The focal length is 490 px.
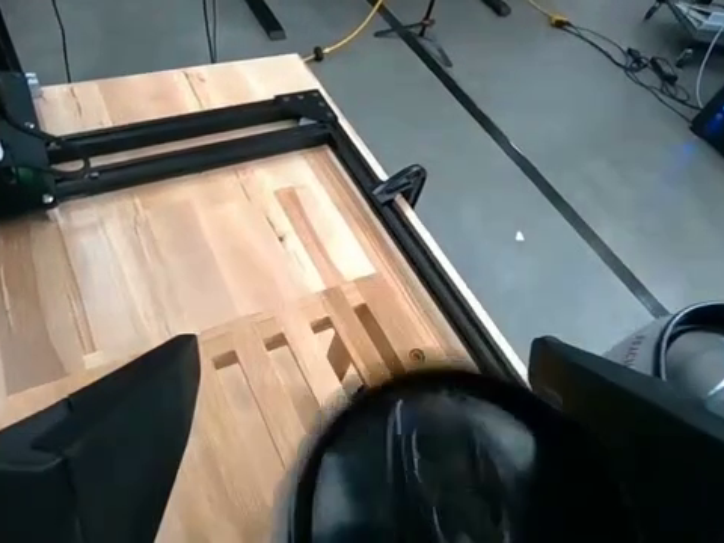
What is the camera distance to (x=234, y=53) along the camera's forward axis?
6.873 feet

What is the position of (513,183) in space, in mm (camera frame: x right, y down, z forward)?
(606, -356, 2007)

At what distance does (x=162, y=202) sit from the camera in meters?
0.494

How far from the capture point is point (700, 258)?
6.509ft

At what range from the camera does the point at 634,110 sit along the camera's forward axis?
2544mm

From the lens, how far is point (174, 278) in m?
0.448

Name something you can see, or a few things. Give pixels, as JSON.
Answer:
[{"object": "can", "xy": [420, 451]}]

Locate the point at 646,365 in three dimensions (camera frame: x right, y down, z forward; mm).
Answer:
(56, 19, 100)

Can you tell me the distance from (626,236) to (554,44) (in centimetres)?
139.9

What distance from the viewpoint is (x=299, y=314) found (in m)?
0.266

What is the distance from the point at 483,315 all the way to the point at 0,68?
0.835 m

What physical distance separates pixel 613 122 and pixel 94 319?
8.544ft

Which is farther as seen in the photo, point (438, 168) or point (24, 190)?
point (438, 168)

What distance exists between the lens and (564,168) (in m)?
2.145

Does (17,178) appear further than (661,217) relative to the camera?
No

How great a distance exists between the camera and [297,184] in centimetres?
55.0

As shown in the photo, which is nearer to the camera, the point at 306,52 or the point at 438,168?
the point at 438,168

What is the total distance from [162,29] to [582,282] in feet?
6.613
